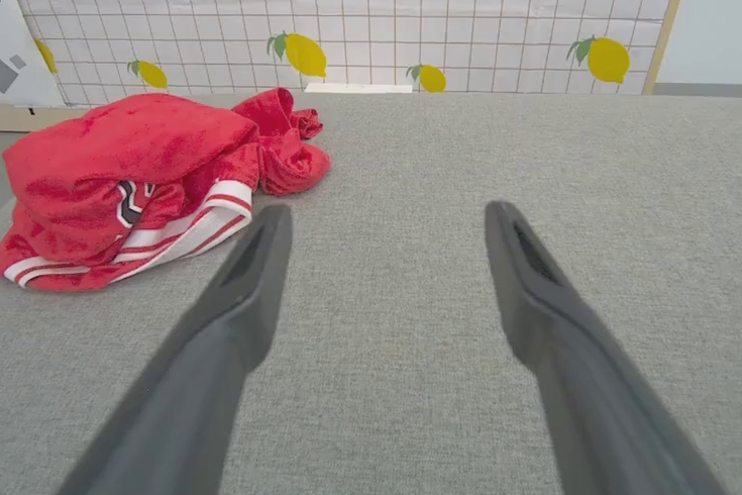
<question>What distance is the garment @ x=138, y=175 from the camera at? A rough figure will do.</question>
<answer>10 inches.</answer>
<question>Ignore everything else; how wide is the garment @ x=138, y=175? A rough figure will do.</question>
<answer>4 inches.</answer>
